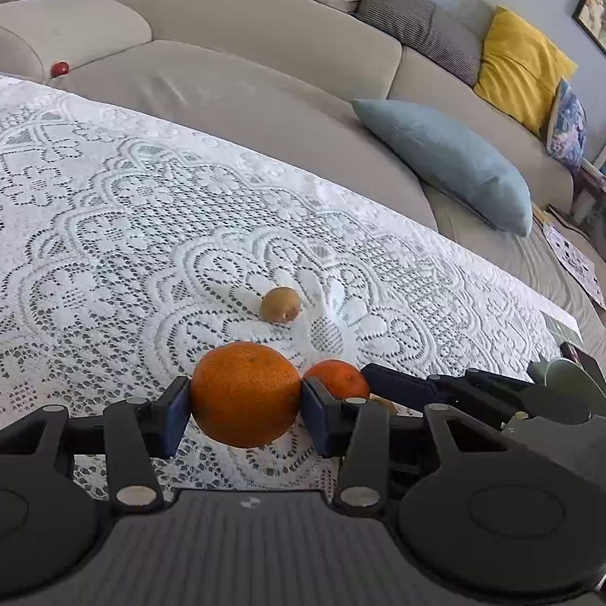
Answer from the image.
How do the small brown round fruit at (282, 302) and the yellow cushion at (523, 70) compare, which is closer to the camera? Reply in plain English.
Of the small brown round fruit at (282, 302) and the yellow cushion at (523, 70), the lower depth value goes to the small brown round fruit.

Hey, how wide's the small brown round fruit at (282, 302)? Reply in plain English.
The small brown round fruit at (282, 302) has a width of 2.8cm.

Find the distance between the blue pillow at (447, 155) and the camera. Reply in plain English.
Measured from the camera, the blue pillow at (447, 155) is 64.4cm away.

